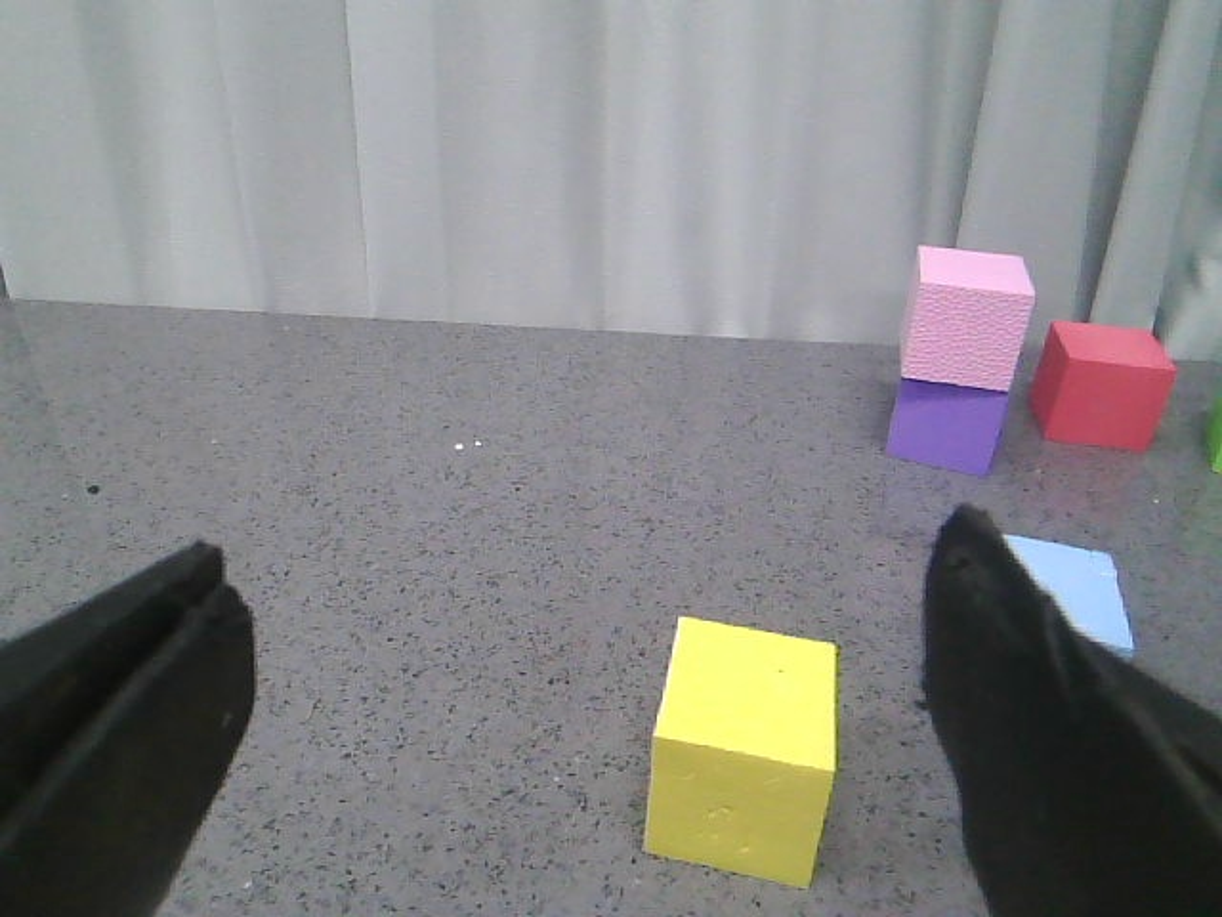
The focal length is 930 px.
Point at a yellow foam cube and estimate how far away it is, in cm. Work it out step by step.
Location: (745, 734)
Endpoints: (721, 869), (768, 633)
Apparent span = √((768 − 721)² + (869 − 633)²) = 241 px
Actual span ≈ 8.4 cm
Distance from the camera = focal length × actual span ÷ apparent span = 930 × 8.4 ÷ 241 = 32.4 cm
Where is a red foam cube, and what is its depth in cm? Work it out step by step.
Location: (1104, 377)
Endpoints: (1096, 444), (1110, 328)
Apparent span = √((1110 − 1096)² + (444 − 328)²) = 117 px
Actual span ≈ 7.6 cm
Distance from the camera = focal length × actual span ÷ apparent span = 930 × 7.6 ÷ 117 = 60.4 cm
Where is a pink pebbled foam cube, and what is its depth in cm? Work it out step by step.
Location: (974, 297)
Endpoints: (959, 385), (976, 253)
Apparent span = √((976 − 959)² + (385 − 253)²) = 133 px
Actual span ≈ 8.1 cm
Distance from the camera = focal length × actual span ÷ apparent span = 930 × 8.1 ÷ 133 = 56.6 cm
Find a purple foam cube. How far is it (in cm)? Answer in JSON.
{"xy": [944, 425], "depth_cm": 56.2}
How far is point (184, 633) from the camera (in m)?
0.081
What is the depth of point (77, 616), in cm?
7.4
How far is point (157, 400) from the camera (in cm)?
62.0
